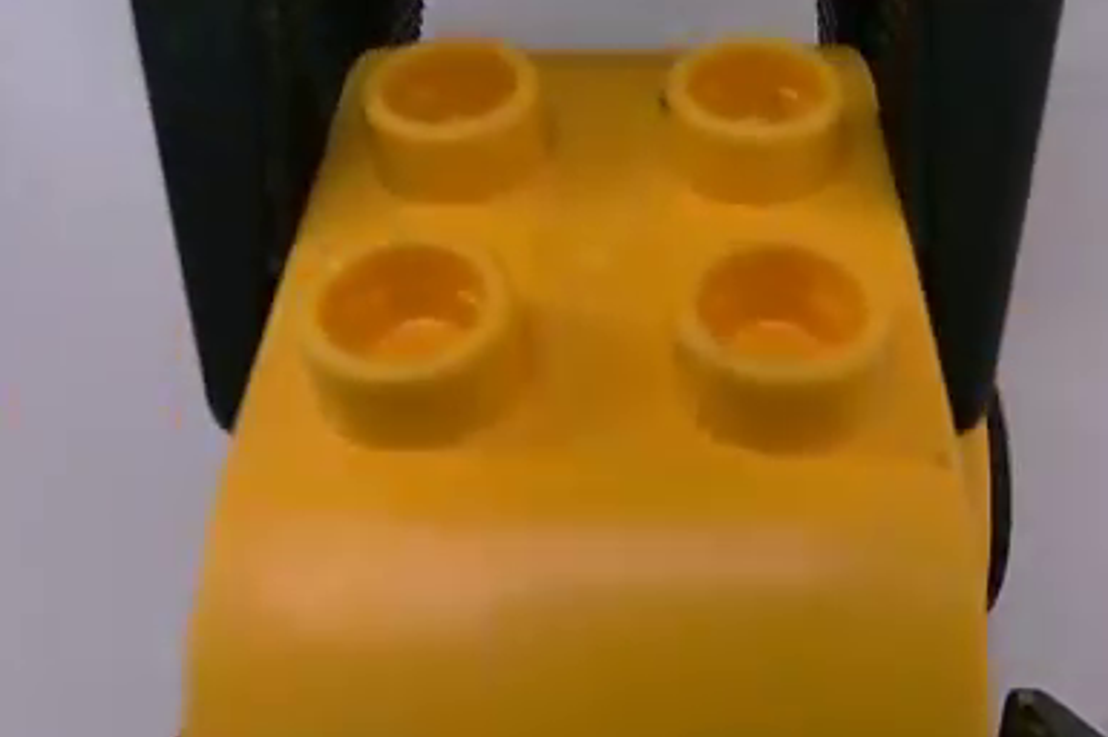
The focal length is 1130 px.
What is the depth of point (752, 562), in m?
0.05
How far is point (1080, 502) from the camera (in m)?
0.12
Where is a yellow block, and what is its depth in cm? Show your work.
Position in the image: (582, 712)
Edge pixels: (211, 534), (985, 534)
Span in pixels = 985 − 211 = 774 px
True span ≈ 3.3 cm
Depth = focal length × true span ÷ span in pixels = 1130 × 3.3 ÷ 774 = 4.8 cm
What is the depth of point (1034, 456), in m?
0.12
